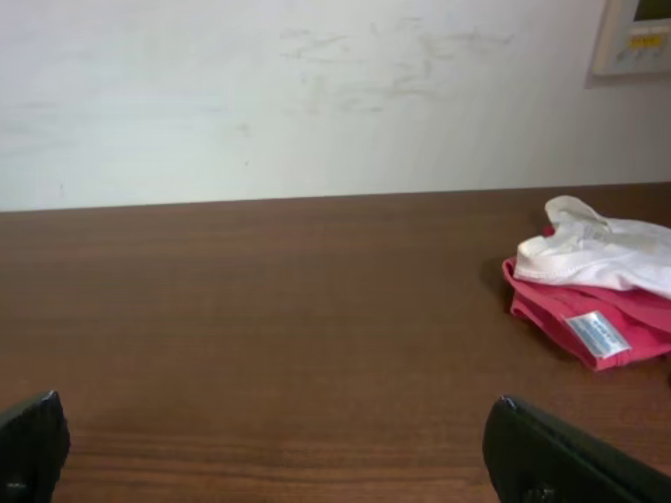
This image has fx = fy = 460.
The lateral offset of the white cloth seen at [612, 253] from the gripper fingertips is 27.6 centimeters right.
The fingertips would draw level with the white cloth seen at [612, 253] after a forward move of 26.6 centimeters.
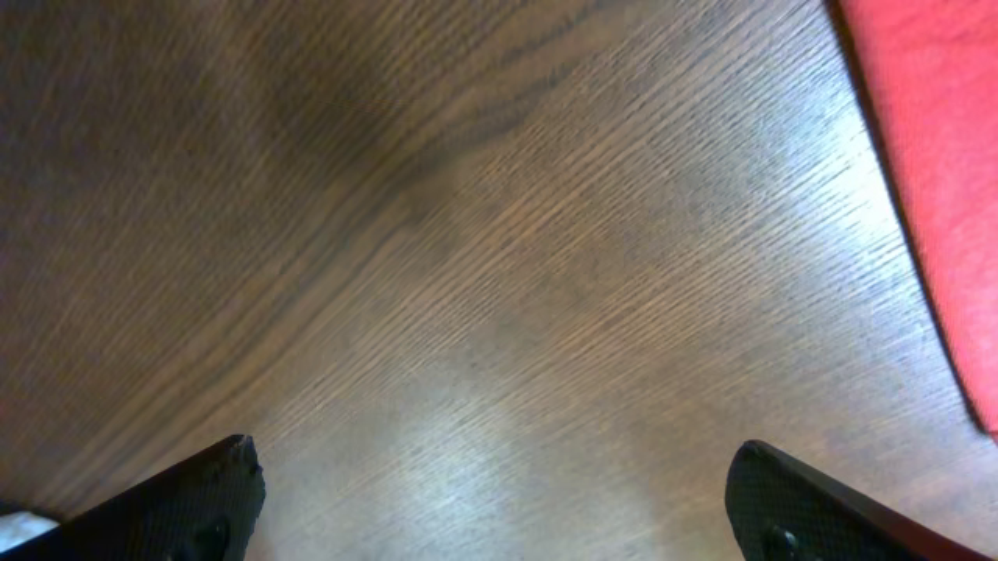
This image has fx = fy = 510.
The lateral offset of the cloth seen at [927, 39] from the gripper fingertips is 10.7 centimeters right.
The fingertips would draw level with the cloth seen at [927, 39] after a forward move of 6.6 centimeters.
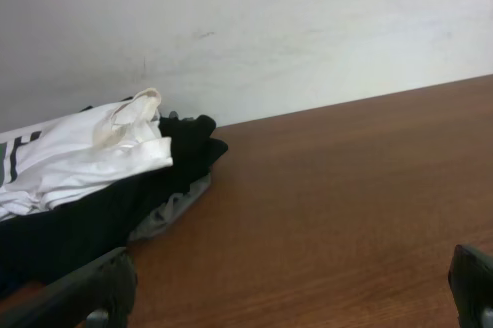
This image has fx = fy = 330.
The lateral offset of the white cloth seen at [46, 163] from the gripper fingertips is 29.7 centimeters left.
The fingertips would draw level with the white cloth seen at [46, 163] after a forward move of 26.5 centimeters.
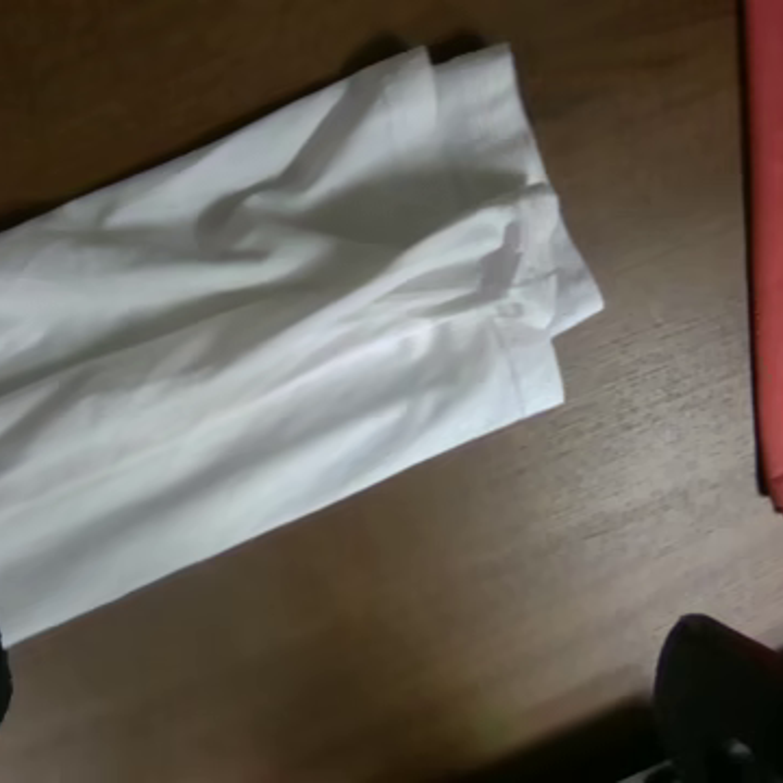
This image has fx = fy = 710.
The lateral offset of the white cloth seen at [266, 322] from the gripper fingertips is 2.9 centimeters left.
The fingertips would draw level with the white cloth seen at [266, 322] after a forward move of 21.1 centimeters.
